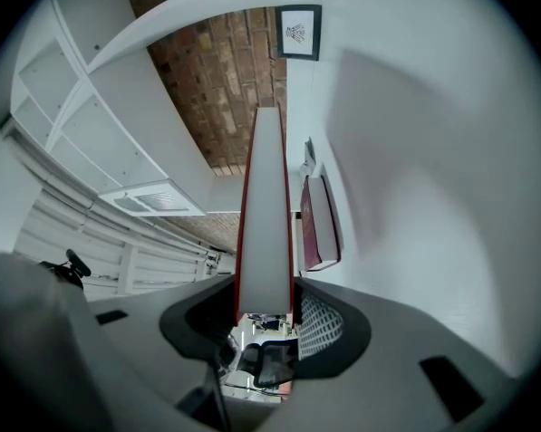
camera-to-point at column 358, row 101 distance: 14.1 cm
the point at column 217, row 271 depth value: 355.1 cm
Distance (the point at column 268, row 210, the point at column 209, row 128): 66.2 cm
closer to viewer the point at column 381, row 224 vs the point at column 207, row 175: the point at column 381, row 224
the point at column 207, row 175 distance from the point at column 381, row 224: 77.0 cm
